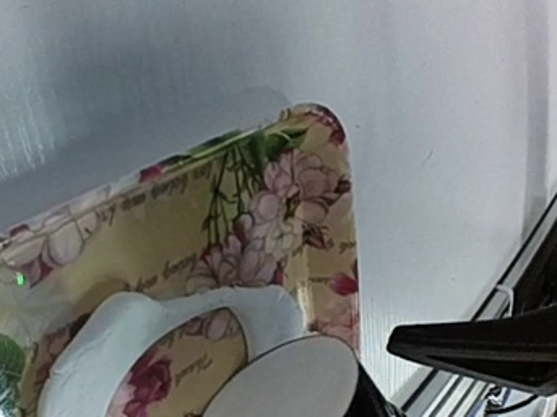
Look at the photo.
Relative to the camera, pixel column 44, row 83 sits at a depth of eleven centimetres.
Relative to the camera, pixel column 388, row 367 sits at a depth of twenty-eight centimetres.
The vector from pixel column 310, row 54 to pixel column 362, row 179 has a length of six centimetres.
Measured from the camera, pixel column 310, row 54 is eighteen centimetres away.
The scene depth at pixel column 226, row 341 is seventeen centimetres.
Looking through the camera, pixel column 362, row 179 is about twenty-two centimetres away.
